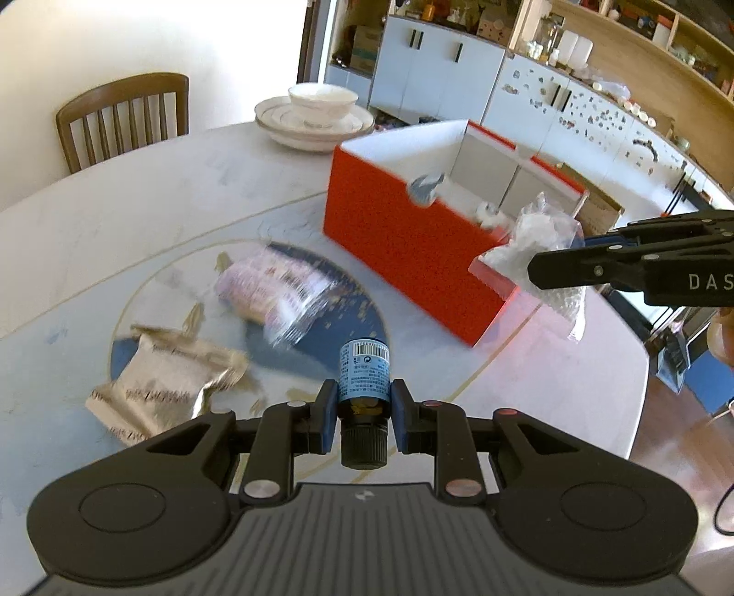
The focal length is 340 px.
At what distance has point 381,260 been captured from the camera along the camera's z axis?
1.107 feet

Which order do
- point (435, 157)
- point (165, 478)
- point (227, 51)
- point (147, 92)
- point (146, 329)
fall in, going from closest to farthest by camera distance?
point (165, 478), point (146, 329), point (435, 157), point (147, 92), point (227, 51)

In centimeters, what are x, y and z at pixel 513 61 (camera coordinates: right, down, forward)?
(87.8, -142.6, 149.2)

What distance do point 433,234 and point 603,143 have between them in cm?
181.8

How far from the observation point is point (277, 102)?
1.725 ft

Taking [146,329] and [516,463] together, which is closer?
[516,463]

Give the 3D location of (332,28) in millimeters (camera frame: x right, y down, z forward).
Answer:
(-276, -2462, 2320)

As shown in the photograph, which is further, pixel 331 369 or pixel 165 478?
pixel 331 369

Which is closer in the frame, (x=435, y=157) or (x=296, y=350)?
(x=296, y=350)

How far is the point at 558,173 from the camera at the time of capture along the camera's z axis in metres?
0.403

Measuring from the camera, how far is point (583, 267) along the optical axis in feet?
0.432

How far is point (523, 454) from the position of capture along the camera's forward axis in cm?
6.8

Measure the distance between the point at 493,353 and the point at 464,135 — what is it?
0.352m

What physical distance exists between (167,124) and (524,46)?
1.961 metres

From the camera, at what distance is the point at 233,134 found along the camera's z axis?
522mm

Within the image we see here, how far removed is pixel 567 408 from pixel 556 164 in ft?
6.090

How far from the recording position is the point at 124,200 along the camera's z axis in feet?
1.198

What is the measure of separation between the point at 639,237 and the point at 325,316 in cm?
25.6

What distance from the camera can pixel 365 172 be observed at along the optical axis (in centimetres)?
29.4

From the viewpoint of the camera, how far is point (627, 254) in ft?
0.369

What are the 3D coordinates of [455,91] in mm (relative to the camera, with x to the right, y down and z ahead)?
(599, -1399, 1878)

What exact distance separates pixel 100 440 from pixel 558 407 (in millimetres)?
401

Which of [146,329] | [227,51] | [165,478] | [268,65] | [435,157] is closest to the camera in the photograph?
[165,478]
